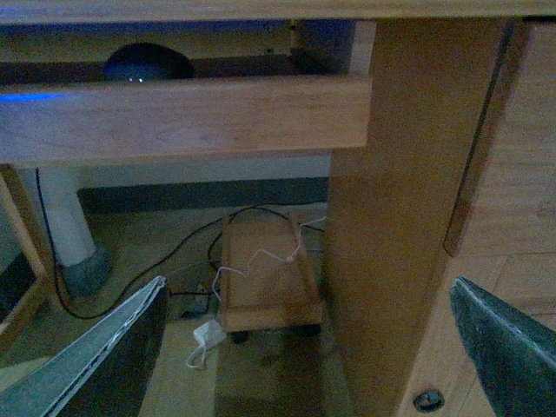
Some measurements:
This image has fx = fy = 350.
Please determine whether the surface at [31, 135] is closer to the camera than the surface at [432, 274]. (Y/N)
Y
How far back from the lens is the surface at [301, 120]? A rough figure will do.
249 mm
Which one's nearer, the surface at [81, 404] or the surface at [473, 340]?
the surface at [81, 404]
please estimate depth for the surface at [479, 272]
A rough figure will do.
369 mm
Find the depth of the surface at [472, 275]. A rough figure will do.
371 mm
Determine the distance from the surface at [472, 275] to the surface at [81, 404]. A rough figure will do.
394 mm
